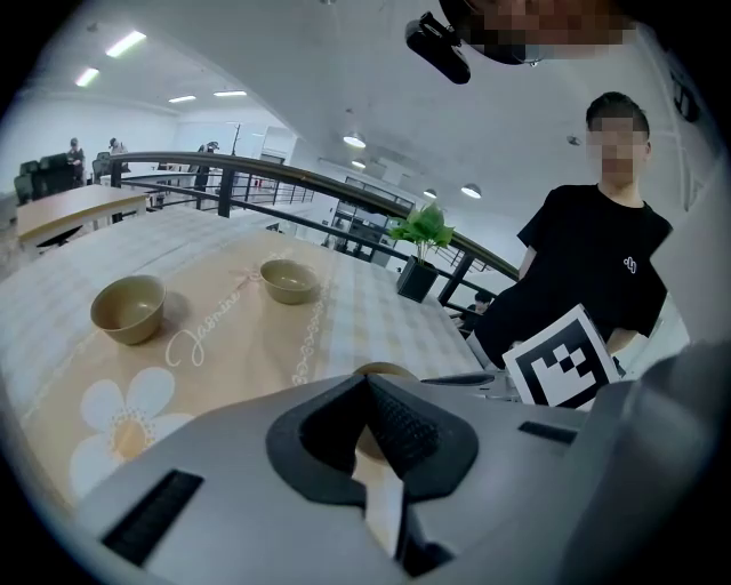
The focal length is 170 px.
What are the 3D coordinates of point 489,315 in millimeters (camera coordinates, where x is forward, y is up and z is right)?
(437, -83, 371)

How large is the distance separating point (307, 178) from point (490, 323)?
898 millimetres

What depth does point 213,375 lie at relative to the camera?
14.9 centimetres

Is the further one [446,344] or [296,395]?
[446,344]

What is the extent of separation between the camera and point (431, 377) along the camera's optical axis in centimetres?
27.9

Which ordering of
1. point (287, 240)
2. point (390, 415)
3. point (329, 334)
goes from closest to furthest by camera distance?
point (390, 415) < point (329, 334) < point (287, 240)

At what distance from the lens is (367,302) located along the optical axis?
1.414 feet

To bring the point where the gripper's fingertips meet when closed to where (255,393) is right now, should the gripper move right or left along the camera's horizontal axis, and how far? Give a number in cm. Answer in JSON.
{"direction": "left", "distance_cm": 12.9}

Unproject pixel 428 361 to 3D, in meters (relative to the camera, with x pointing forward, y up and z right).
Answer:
(0.315, -0.147, 0.131)

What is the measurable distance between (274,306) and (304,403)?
260 millimetres

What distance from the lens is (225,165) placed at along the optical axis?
63.5 centimetres

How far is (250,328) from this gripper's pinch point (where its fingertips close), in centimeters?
21.3

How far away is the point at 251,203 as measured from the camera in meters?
0.779

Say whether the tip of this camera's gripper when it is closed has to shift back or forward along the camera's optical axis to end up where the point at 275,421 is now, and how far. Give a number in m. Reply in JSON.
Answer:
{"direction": "back", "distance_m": 0.058}

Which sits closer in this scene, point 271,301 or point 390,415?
point 390,415

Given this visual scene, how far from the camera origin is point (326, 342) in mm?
268

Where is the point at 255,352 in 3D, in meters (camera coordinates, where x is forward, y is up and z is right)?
(0.201, -0.087, -0.144)

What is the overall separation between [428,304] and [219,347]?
574 millimetres

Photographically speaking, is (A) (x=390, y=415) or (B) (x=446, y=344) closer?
(A) (x=390, y=415)

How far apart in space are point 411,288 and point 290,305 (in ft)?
1.181

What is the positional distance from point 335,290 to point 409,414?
1.207 ft

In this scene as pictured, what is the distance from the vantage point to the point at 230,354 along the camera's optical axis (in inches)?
7.11

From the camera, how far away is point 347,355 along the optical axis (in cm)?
26.0

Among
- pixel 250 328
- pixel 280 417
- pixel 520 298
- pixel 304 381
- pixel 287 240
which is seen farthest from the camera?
pixel 287 240

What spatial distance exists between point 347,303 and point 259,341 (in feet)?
0.691

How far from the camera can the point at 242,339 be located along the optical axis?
0.207 metres

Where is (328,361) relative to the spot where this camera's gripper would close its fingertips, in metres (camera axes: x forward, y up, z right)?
(0.128, -0.055, -0.058)
